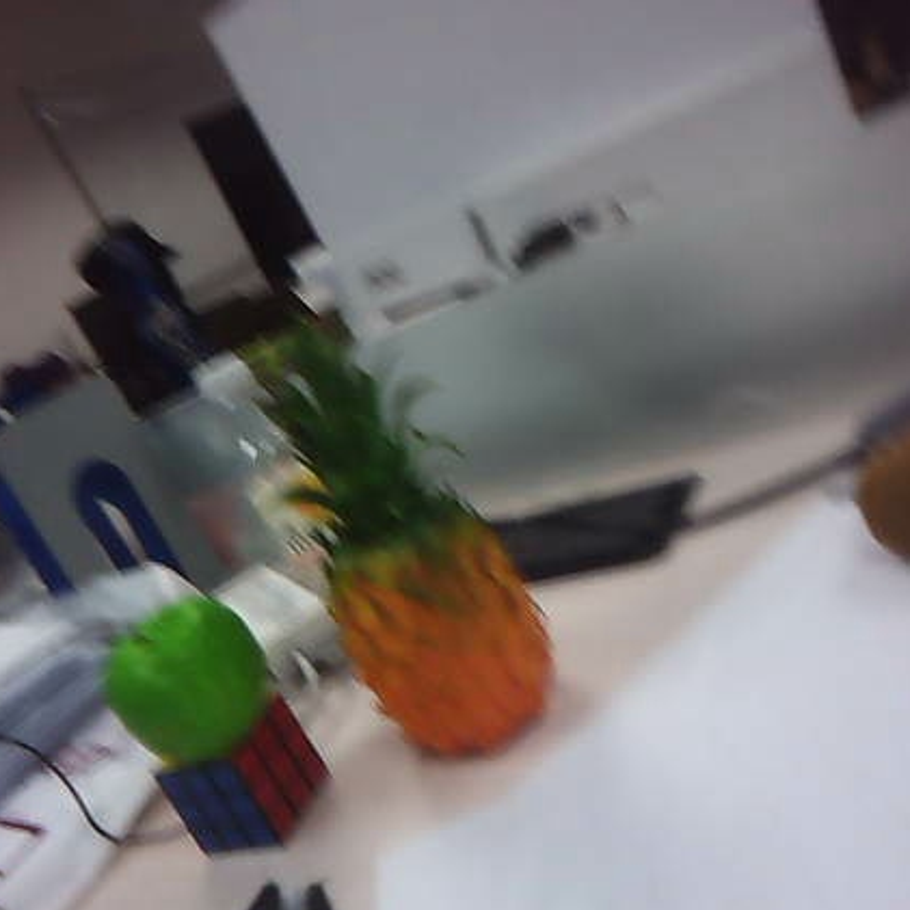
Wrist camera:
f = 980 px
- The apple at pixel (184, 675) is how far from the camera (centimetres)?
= 48.0
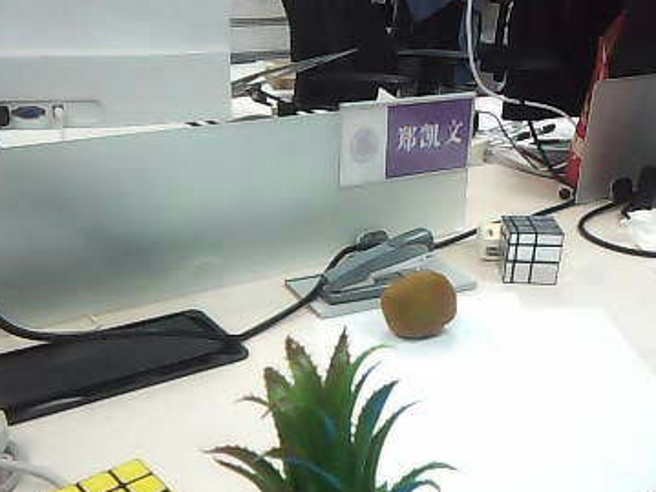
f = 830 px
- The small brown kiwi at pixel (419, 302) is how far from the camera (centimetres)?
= 74.4
